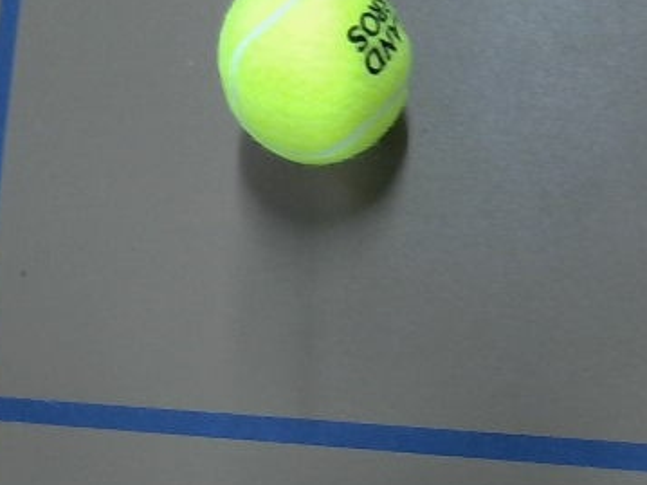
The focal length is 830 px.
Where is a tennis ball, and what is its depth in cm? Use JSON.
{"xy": [314, 54], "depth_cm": 27.1}
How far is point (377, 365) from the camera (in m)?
0.323
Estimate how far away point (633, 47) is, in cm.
31.6
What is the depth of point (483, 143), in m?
0.324
